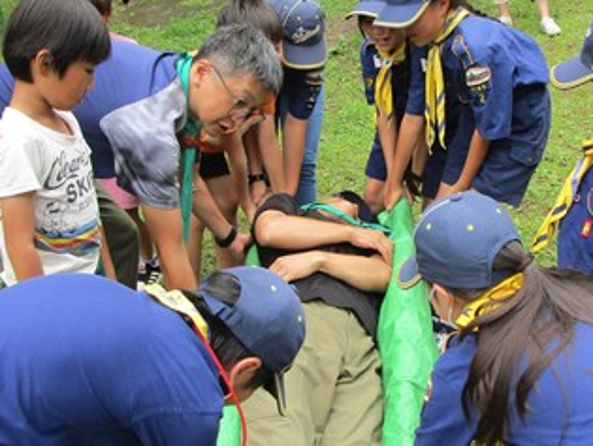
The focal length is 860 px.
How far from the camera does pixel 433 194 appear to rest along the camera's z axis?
424 cm

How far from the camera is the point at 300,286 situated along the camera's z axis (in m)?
3.61

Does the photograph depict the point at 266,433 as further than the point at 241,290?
Yes

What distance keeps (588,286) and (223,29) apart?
164 centimetres

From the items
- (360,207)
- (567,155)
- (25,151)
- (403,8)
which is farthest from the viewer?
(567,155)

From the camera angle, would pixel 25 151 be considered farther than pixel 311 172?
No

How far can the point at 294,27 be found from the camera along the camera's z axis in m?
3.91

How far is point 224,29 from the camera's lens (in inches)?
118

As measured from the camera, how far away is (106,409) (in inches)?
70.7

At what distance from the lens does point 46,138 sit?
2.74 m

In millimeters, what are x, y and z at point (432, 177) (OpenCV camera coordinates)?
(671, -224, 4213)

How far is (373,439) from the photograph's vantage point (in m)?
2.98

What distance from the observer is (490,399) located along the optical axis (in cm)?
185

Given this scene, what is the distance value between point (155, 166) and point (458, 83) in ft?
4.58

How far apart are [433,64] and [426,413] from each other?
1.96m

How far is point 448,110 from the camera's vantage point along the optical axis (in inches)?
152

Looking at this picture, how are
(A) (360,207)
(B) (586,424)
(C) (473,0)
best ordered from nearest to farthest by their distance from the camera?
(B) (586,424), (A) (360,207), (C) (473,0)

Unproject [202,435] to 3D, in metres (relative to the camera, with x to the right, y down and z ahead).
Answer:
(-0.19, 0.43, 1.80)

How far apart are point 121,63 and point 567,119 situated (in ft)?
11.9

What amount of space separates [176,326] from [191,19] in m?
6.91

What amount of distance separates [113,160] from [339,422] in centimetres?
133

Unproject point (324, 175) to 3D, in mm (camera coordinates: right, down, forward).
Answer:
(181, -295, 5379)

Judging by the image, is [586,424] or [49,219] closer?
[586,424]
